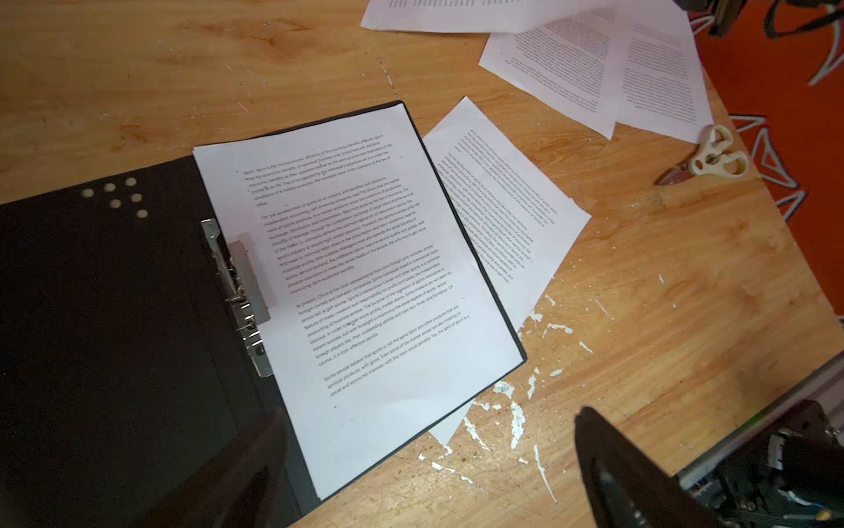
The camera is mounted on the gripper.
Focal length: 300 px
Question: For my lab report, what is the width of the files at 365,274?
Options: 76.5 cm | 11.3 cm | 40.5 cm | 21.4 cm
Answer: 21.4 cm

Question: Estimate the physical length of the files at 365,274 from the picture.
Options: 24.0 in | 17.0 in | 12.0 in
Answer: 12.0 in

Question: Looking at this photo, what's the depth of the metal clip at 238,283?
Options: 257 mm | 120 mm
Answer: 257 mm

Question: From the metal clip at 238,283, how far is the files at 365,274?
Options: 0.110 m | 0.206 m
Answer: 0.110 m

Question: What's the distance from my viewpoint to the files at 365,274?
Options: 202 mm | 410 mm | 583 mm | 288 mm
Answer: 288 mm

